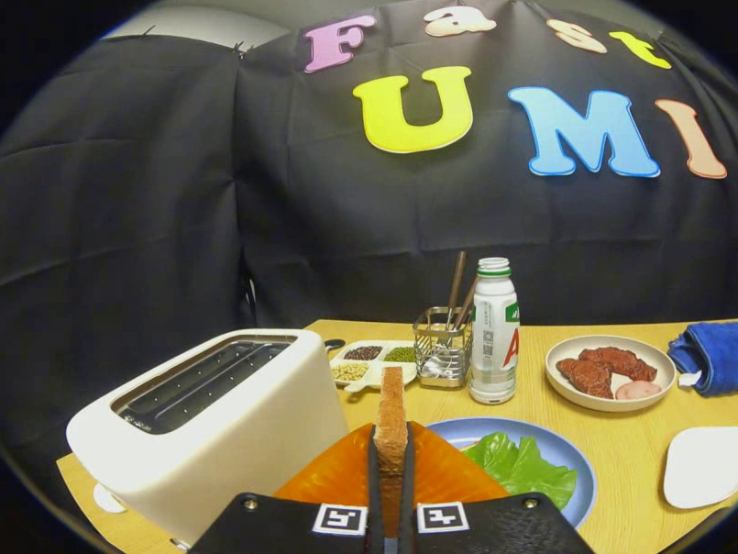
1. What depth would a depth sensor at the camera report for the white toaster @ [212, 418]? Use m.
0.121m.
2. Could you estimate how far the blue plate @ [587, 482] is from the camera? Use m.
0.139m.
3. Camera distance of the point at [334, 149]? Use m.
0.748m.
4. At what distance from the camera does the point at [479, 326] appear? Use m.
0.337m.
